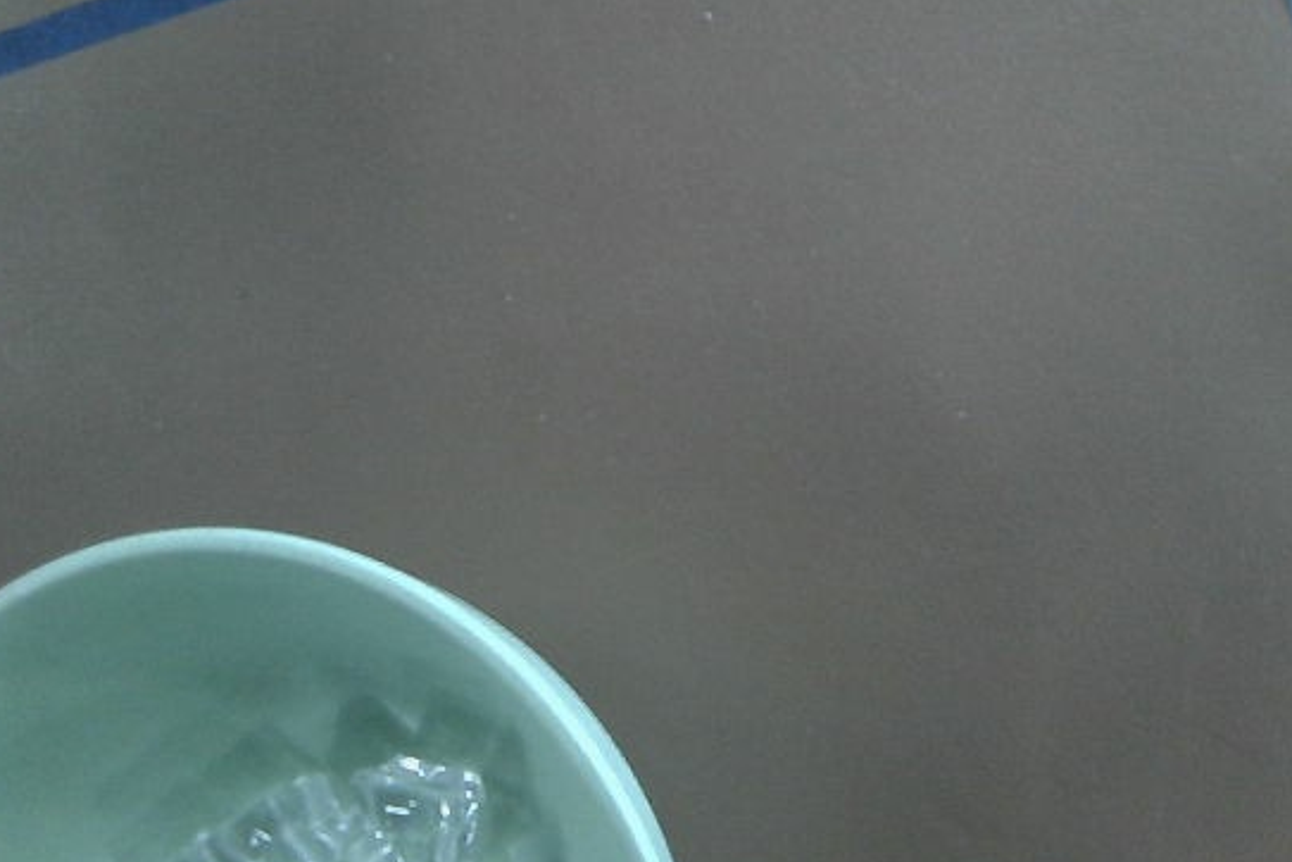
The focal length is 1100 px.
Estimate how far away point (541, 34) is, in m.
0.211
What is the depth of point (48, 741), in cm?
17.8
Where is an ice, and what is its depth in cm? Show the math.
Location: (412, 853)
Edges: (365, 824), (473, 842)
Apparent span = sqrt((473 - 365)^2 + (842 - 824)^2) = 109 px
Physical span: about 1.9 cm
Depth = focal length * physical span / apparent span = 1100 * 1.9 / 109 = 19.2 cm
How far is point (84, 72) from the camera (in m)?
0.232
